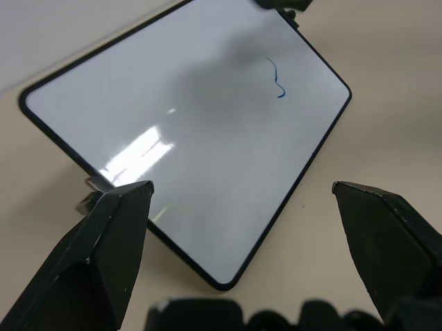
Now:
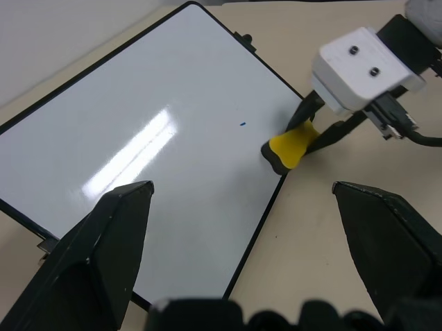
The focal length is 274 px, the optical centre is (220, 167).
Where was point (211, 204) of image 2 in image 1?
[239, 175]
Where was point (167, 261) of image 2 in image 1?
[193, 223]
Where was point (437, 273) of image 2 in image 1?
on the gripper
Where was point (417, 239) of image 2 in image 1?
on the gripper
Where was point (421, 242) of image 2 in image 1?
on the gripper
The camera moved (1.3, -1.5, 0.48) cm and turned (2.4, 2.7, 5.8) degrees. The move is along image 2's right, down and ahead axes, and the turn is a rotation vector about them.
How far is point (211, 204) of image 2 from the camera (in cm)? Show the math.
Match in image 1: (239, 175)
Lens distortion: small
With the camera's turn undone = (239, 175) rotated by (-2.4, -2.7, -5.8) degrees = (227, 185)
Disparity in y = 185 - 204 = -19 px
Pixels from centre = 185 - 167 = 18 px
Depth = (focal length · move down - pixels from centre · move ahead) / disparity = (274 · (-1.5) - 18 · 0.48) / (-19) = (-411 - 8.64) / (-19) = -419.64 / (-19) = 22.1 cm
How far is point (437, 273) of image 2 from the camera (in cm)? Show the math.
Match in image 1: it moves with the camera, so can't triangulate
Depth ≈ 5.9 cm
